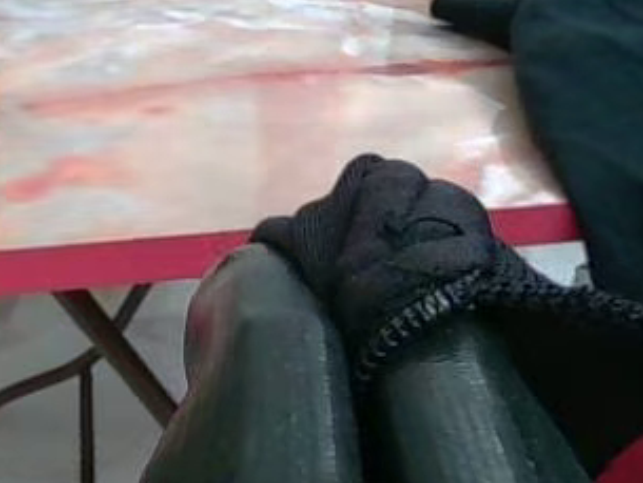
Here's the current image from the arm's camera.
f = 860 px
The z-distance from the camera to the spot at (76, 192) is 0.292 m.
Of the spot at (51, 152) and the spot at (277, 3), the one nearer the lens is the spot at (51, 152).
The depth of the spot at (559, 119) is 0.336 m.
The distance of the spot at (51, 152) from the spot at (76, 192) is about 0.034 m.
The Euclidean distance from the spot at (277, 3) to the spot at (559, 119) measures 0.219 m.
